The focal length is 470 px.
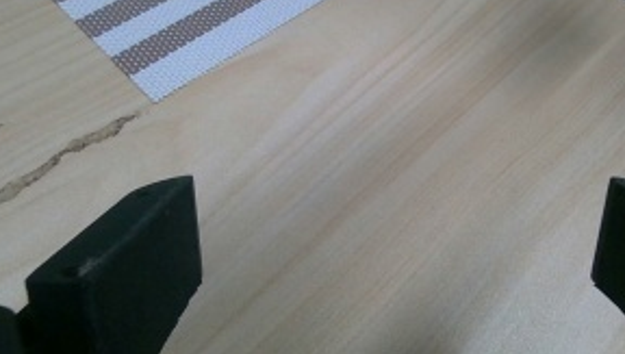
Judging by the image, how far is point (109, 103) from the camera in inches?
6.43

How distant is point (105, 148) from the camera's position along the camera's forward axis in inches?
6.11

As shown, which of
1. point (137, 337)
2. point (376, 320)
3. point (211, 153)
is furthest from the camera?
point (211, 153)

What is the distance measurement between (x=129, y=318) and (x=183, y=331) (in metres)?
0.062

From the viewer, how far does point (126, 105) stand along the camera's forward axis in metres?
0.163

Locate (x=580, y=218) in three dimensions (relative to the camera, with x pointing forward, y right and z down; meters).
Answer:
(0.152, 0.091, 0.014)

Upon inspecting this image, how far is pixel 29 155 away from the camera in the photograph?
0.153m

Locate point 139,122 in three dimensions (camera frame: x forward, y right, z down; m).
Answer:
(0.160, -0.057, -0.018)

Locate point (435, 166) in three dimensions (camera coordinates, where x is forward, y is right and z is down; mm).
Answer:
(159, 42, -4)

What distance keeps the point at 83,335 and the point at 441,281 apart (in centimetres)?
10.3

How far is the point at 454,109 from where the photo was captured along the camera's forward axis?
0.170 m

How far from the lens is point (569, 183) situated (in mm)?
158

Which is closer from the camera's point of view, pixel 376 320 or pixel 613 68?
pixel 376 320

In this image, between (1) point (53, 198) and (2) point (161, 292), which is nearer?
(2) point (161, 292)

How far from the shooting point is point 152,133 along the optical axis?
0.159 m

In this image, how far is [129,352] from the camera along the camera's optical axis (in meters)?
0.073

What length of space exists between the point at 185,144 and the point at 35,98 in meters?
0.053

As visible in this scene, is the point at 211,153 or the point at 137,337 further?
the point at 211,153

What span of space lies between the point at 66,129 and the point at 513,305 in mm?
151

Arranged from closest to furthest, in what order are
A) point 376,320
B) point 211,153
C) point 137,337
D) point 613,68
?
1. point 137,337
2. point 376,320
3. point 211,153
4. point 613,68

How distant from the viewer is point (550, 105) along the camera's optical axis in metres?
0.174

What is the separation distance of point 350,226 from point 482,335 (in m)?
0.050

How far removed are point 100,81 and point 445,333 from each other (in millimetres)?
140
